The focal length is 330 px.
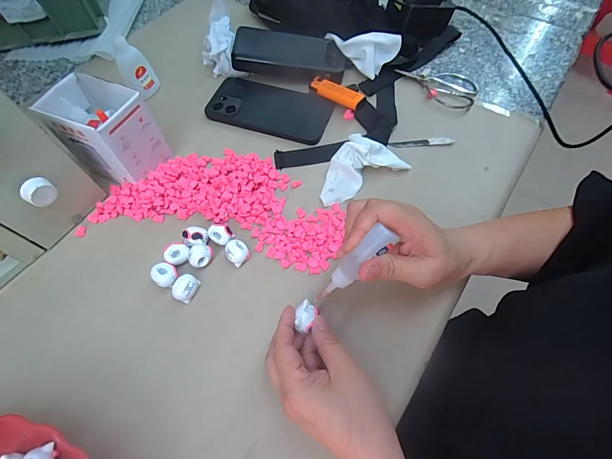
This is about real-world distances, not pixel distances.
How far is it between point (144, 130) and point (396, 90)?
0.340 m

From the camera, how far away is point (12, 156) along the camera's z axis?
0.287m

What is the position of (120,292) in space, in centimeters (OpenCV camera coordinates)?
(-19.3, 6.6, 34.2)

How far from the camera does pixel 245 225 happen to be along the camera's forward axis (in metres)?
0.367

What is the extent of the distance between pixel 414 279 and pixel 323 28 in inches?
17.46

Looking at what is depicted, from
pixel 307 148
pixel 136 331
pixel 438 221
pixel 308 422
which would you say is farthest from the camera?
pixel 307 148

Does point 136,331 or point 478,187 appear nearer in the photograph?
point 136,331

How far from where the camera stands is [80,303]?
33.5 centimetres

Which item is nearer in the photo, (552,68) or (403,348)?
(403,348)

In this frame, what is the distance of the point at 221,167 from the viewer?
1.306 feet

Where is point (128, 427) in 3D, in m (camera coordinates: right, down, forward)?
(-0.153, 0.170, 0.282)

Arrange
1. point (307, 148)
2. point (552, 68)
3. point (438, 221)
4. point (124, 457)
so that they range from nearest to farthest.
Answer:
point (124, 457) < point (438, 221) < point (307, 148) < point (552, 68)

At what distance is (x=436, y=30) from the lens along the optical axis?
1.721 ft

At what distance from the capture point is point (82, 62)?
513 millimetres

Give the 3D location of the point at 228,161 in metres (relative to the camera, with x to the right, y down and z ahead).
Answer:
(-0.095, -0.084, 0.402)

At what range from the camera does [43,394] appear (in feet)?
0.963

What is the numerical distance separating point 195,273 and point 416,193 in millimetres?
266

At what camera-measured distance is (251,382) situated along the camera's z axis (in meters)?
0.294

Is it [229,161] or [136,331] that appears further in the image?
[229,161]

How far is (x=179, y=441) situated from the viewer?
27.6 cm

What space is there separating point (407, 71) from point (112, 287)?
469 mm

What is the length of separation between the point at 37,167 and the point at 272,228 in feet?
0.751

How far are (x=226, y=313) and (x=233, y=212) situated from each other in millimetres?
111
